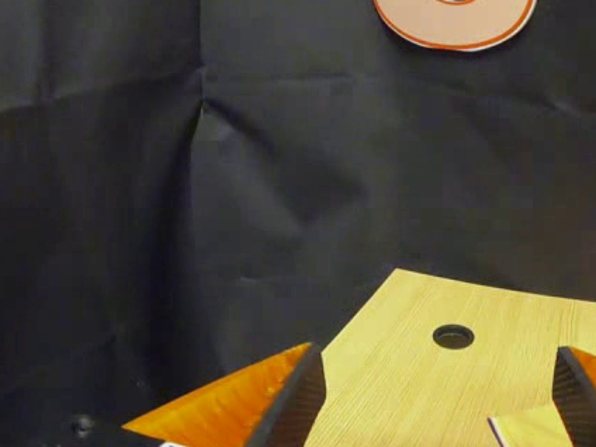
- How much distance lies between the point at 124,10 and the point at 266,307, point to point? I need it in inches. Number only.
= 23.8
- For this photo, is the point at 266,307 or the point at 498,197 closer to the camera?
= point at 498,197
- If you measured straight from the point at 305,78 to the point at 534,262 with a ruler, what would you get? I need it in inches. Number only.
= 18.7
- For this image, determine the depth of the point at 534,262. I need it in inches. Number only.
= 23.6
- Say the depth of the point at 305,78. I need it in inches. Number only.
= 25.9
- Distance of the point at 498,197 relative to the point at 446,106? I need it in inches. Number only.
= 6.6
- In this photo, does the point at 124,10 lie less than 29 in from the point the shot was taken from?
= yes
- i need the depth for the point at 588,255
I need it in inches. Number only.
= 21.4
